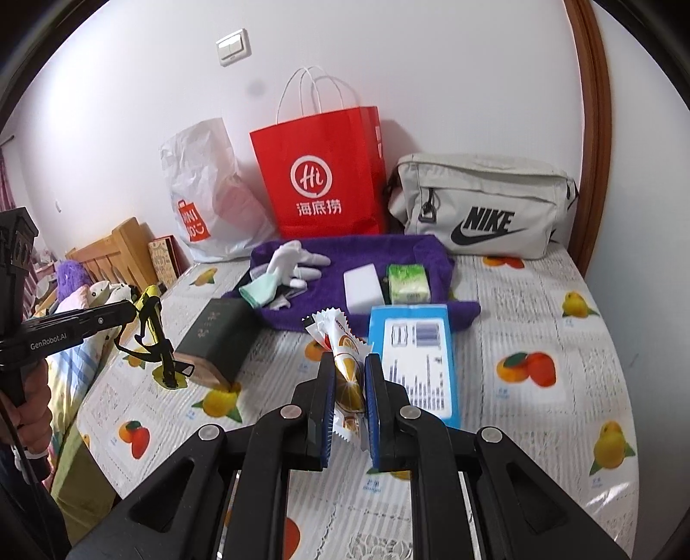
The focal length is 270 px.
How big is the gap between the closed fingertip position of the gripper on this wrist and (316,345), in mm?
228

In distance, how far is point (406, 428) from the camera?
0.225 feet

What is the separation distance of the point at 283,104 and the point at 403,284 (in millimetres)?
483

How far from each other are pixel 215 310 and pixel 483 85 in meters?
0.635

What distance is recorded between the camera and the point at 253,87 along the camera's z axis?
45.2cm

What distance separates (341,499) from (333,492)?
11mm

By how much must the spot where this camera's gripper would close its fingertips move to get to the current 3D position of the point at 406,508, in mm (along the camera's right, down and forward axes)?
(49, 157, 48)

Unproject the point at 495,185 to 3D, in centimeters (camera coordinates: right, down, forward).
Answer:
(24.8, -18.6, 38.0)

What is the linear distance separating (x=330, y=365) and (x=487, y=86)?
0.582 meters

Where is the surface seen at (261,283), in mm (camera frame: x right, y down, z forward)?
(-149, -17, 426)

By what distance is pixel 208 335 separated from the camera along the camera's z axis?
12.02 inches

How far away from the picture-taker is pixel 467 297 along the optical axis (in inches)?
14.84

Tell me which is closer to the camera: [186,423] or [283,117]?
[186,423]

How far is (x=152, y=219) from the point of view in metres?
0.784

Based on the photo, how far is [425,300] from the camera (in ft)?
1.128

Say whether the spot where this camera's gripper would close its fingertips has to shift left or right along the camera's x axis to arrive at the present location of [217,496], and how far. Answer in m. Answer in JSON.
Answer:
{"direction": "left", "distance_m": 0.034}

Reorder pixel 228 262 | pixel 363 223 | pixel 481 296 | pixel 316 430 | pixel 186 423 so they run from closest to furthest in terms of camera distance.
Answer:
pixel 316 430 < pixel 186 423 < pixel 481 296 < pixel 363 223 < pixel 228 262

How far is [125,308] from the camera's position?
0.556ft

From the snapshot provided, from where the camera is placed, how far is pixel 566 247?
1.665 ft

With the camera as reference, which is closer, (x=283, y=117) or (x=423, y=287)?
(x=423, y=287)

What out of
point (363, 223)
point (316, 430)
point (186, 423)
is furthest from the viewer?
point (363, 223)

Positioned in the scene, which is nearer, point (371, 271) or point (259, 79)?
point (371, 271)

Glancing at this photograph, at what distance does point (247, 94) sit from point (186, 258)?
646mm

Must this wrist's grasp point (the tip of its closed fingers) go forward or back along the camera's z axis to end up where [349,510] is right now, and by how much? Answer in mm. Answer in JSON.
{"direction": "forward", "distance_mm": 55}

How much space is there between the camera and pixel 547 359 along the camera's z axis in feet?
0.858

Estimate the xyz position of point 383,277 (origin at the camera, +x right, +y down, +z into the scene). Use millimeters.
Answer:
(53, -25, 427)

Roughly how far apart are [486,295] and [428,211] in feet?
0.591
